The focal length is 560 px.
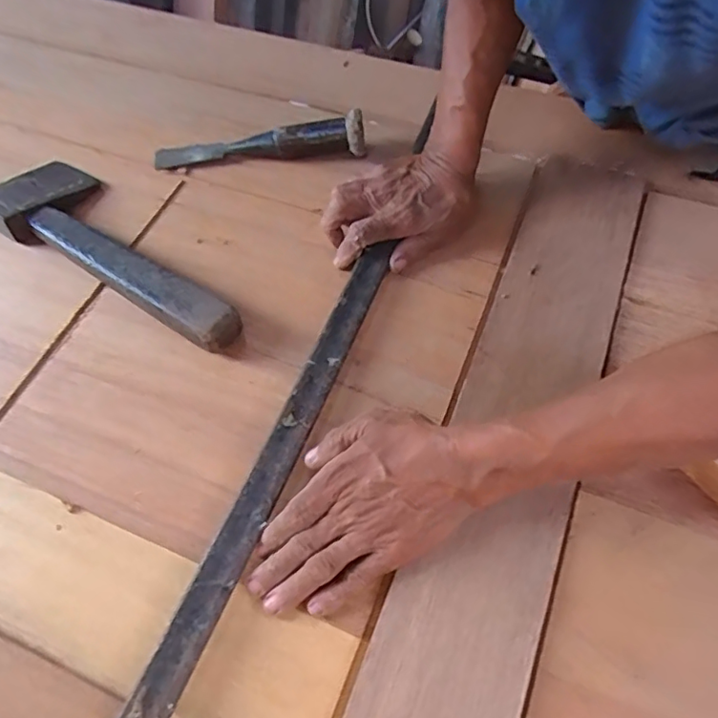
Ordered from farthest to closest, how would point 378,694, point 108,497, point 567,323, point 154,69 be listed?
point 154,69
point 567,323
point 108,497
point 378,694

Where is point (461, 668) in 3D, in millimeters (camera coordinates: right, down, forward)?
(68, 204, 367)

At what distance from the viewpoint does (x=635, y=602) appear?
0.39 meters

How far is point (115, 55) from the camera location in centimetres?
69.8

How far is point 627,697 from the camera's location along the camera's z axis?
362mm

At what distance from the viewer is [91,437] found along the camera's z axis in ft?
1.52

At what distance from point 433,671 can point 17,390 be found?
410mm

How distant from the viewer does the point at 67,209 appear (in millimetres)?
577

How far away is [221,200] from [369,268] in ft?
0.63

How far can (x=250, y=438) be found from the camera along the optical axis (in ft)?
1.51

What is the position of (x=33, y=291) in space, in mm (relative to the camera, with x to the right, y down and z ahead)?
(-320, -66, 548)

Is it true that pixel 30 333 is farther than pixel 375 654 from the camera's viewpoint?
Yes

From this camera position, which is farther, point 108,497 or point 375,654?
point 108,497

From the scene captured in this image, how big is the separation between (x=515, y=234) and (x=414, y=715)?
42.1cm

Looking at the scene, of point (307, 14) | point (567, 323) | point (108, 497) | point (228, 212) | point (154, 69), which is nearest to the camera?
point (108, 497)

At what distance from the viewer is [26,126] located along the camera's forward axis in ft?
2.10

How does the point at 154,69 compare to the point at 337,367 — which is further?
the point at 154,69

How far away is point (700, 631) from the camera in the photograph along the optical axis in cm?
37.7

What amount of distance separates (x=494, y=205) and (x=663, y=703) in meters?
0.44

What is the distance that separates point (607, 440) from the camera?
0.35 metres

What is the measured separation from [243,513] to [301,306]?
0.663ft

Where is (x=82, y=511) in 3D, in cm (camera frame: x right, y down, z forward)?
(-21.4, 11.8, 43.3)

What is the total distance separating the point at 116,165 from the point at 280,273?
246 mm
